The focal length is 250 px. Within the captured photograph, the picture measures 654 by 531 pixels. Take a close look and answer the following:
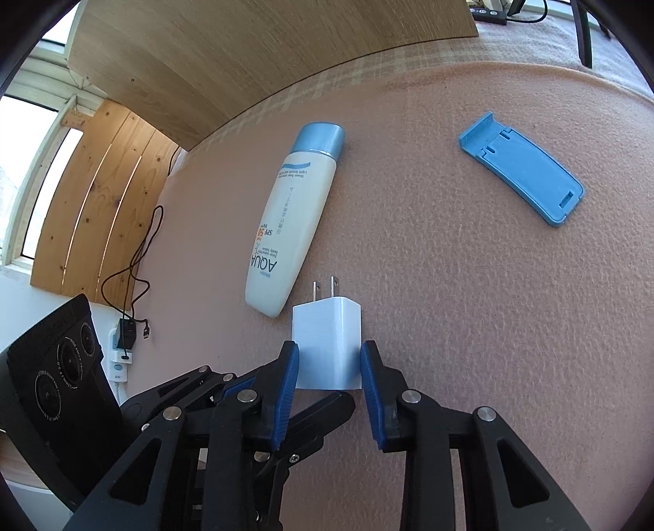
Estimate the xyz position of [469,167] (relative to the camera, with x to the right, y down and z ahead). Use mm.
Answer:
(83, -68, 119)

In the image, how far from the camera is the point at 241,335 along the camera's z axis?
195 millimetres

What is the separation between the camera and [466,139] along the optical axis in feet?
0.382

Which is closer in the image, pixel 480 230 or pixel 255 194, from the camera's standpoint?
pixel 480 230

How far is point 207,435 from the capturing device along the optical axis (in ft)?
0.206

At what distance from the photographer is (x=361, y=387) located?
0.402 feet

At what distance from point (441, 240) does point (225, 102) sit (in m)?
0.380

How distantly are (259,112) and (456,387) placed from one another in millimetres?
371

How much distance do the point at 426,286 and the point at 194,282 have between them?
0.805 feet

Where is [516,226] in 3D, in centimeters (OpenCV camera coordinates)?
(9.7, -3.0, 10.0)

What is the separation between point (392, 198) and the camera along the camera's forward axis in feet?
0.473

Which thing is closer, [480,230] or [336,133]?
[480,230]

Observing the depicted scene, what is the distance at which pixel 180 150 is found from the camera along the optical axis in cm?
47.5

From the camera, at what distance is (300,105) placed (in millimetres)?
227

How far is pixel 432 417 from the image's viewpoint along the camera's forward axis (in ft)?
0.216

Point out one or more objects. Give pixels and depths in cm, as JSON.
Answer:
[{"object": "pink felt table cover", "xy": [470, 306], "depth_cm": 10.9}, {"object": "white charger plug", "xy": [327, 331], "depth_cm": 12.0}, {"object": "white AQUA lotion bottle", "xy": [290, 221], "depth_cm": 15.3}, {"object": "blue plastic stand", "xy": [521, 176], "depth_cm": 9.6}]

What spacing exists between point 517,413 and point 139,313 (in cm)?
54.6

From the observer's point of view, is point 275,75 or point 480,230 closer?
point 480,230
